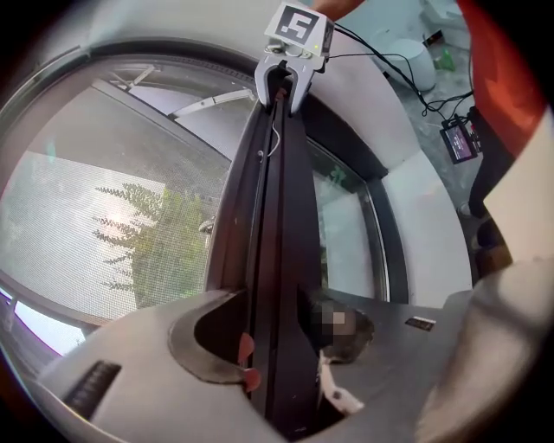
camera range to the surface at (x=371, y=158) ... 0.52 m
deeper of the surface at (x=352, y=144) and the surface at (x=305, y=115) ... the surface at (x=352, y=144)
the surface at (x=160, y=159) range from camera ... 0.34 m
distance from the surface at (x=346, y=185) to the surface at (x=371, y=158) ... 0.21 m
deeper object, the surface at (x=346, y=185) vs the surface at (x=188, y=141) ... the surface at (x=346, y=185)
